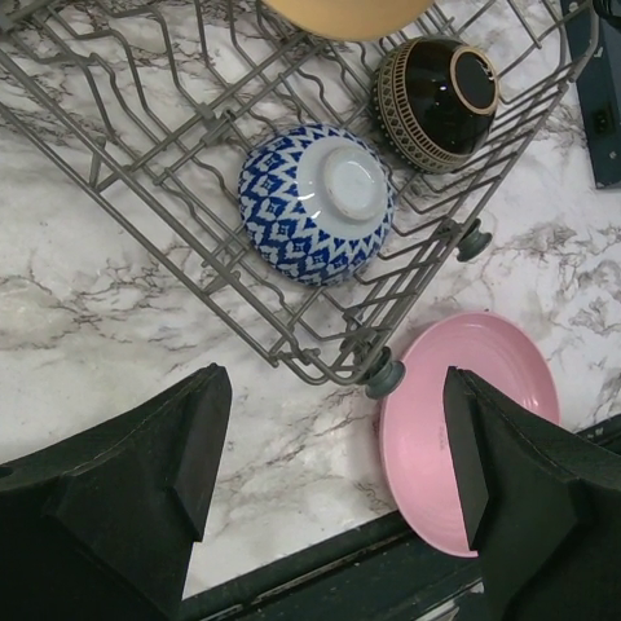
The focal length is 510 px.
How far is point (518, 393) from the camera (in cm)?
47.0
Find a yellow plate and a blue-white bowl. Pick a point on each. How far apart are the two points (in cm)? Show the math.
Yellow plate: pixel (344, 20), depth ≈ 29.0 cm
Blue-white bowl: pixel (316, 190), depth ≈ 31.7 cm
Offset in the image plane ≈ 9.4 cm
Depth offset = 31.7 − 29.0 = 2.7 cm
Straight-line distance = √(offset in the image plane² + depth offset²) = √(9.4² + 2.7²) = 9.8 cm
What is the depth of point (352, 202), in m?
0.324
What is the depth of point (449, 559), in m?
0.426
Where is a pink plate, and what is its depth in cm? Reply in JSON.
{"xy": [481, 343], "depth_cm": 44.9}
